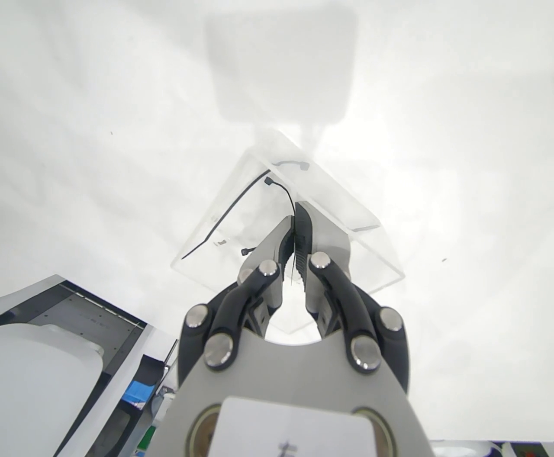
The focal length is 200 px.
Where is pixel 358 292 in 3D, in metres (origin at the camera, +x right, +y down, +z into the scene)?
(0.026, 0.032, 0.078)

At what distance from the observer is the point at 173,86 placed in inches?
4.00

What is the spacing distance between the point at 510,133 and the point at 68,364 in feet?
1.692

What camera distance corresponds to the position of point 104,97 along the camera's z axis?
109 millimetres

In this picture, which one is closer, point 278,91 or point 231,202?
point 278,91

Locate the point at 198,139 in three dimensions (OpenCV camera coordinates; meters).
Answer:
(-0.057, -0.045, 0.115)

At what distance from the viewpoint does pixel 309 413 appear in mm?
47

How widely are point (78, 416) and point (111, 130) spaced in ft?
1.276

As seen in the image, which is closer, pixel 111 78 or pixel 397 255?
pixel 111 78

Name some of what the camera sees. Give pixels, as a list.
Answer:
- black zip tie (283, 190)
- clear tray (363, 246)

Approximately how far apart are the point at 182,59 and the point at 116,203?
0.120 m

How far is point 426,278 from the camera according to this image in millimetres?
148

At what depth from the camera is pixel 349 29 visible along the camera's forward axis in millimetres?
82

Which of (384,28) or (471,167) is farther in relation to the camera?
(471,167)

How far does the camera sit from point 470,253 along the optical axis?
0.132 metres

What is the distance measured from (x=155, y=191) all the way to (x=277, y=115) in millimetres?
104

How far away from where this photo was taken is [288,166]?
0.116 meters

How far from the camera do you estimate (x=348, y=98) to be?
0.310ft
